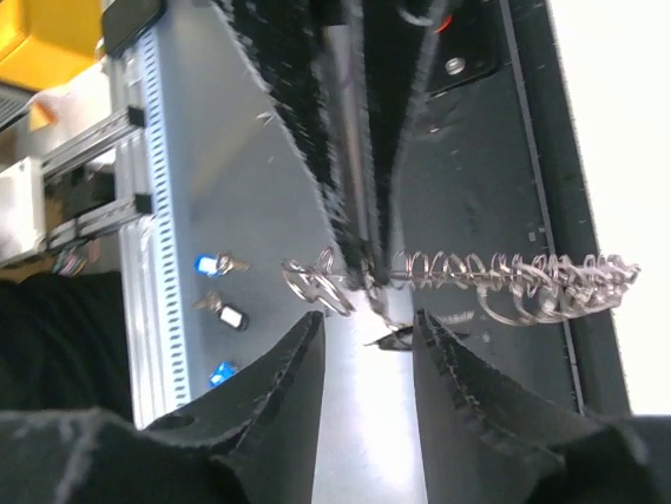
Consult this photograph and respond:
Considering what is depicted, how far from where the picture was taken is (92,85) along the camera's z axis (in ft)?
7.103

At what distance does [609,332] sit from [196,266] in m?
0.468

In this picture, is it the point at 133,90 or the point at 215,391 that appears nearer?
the point at 215,391

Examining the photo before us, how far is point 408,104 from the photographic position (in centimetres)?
11.0

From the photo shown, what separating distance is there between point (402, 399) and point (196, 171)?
0.382 m

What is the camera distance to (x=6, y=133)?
2500mm

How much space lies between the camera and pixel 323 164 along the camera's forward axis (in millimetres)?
119

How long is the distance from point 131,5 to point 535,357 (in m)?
0.699

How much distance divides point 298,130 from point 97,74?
235.7 centimetres

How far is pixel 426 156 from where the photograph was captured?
1.509ft

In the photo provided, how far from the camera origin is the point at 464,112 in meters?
0.440

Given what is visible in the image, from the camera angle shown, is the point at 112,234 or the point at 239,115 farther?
the point at 112,234

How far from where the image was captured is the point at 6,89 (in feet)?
7.241

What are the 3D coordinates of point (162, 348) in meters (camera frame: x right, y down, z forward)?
(-0.226, 0.127, 0.684)

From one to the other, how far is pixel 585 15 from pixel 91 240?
27.65 inches

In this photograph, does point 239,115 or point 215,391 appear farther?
point 239,115

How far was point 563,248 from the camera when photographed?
1.270 ft

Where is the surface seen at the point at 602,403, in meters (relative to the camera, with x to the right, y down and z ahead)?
(0.200, 0.113, 0.366)

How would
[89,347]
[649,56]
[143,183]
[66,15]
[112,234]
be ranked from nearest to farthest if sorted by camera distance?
[649,56] → [143,183] → [112,234] → [89,347] → [66,15]

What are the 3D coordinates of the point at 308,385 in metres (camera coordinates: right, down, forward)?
(-0.006, 0.028, 0.108)

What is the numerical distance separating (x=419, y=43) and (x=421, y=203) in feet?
1.199

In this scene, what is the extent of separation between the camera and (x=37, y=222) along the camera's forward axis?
32.12 inches

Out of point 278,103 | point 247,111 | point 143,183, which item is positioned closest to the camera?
point 278,103
